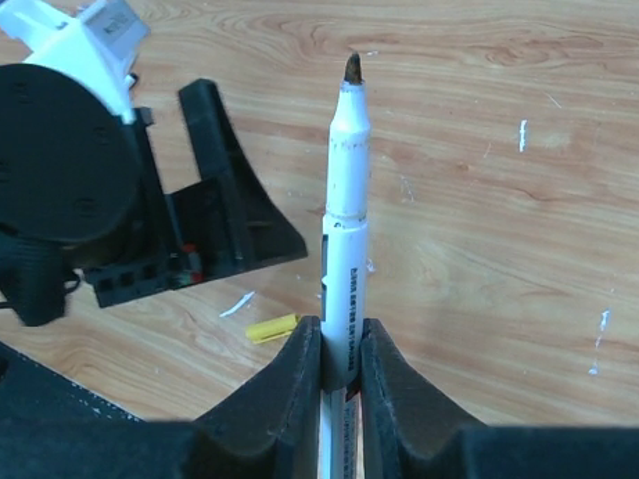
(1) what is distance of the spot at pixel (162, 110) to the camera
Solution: I'd estimate 55.0 centimeters.
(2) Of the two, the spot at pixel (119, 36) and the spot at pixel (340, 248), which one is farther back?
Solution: I'd go with the spot at pixel (119, 36).
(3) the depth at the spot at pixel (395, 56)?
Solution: 45.6 centimeters or so.
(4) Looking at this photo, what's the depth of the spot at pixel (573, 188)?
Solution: 35.4 centimeters or so.
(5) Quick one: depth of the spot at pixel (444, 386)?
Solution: Roughly 34.0 centimeters.
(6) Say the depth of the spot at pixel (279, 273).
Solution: About 42.2 centimeters from the camera.
